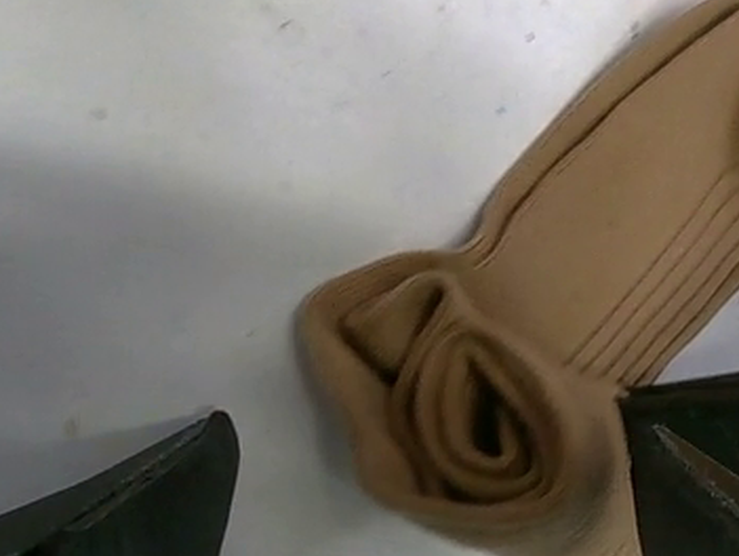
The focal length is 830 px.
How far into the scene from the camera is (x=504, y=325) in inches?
7.26

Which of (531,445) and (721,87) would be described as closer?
(531,445)

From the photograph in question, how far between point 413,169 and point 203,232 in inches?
1.82

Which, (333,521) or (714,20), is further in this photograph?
(714,20)

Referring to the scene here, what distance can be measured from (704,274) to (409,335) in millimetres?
99

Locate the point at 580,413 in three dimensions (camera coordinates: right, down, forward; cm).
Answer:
(4.5, 2.9, 17.3)

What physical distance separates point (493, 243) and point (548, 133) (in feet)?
0.10

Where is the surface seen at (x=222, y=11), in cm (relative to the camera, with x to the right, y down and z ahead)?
(-2.4, -4.4, 14.3)

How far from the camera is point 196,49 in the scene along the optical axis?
142 mm

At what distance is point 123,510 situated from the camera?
4.12 inches

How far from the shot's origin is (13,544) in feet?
0.29

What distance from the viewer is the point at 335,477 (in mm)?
173

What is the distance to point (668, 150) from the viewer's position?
20.3 cm

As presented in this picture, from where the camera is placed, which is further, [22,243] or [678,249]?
[678,249]

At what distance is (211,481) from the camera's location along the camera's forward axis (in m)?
0.14

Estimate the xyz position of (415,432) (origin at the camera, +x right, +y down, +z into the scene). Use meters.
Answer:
(0.010, 0.031, 0.165)

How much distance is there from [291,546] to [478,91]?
10.3 centimetres

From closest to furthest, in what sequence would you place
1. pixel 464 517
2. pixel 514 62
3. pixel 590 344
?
pixel 464 517
pixel 514 62
pixel 590 344

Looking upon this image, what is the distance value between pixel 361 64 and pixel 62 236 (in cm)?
6.2

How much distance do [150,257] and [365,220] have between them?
4.3 centimetres

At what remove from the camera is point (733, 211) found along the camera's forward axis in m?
0.22

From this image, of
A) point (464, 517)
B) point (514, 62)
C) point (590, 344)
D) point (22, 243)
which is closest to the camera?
point (22, 243)

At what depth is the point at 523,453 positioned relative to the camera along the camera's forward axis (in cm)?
16.7
